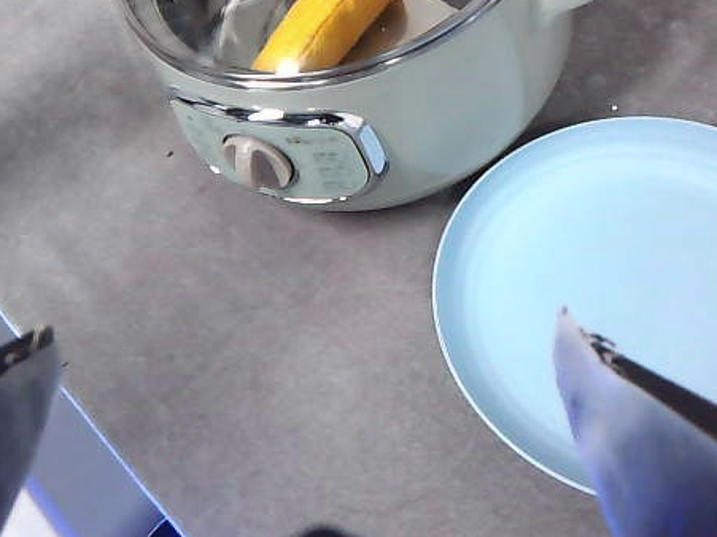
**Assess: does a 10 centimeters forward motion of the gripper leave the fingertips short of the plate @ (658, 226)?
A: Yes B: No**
A: Yes

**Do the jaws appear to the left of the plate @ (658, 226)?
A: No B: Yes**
B: Yes

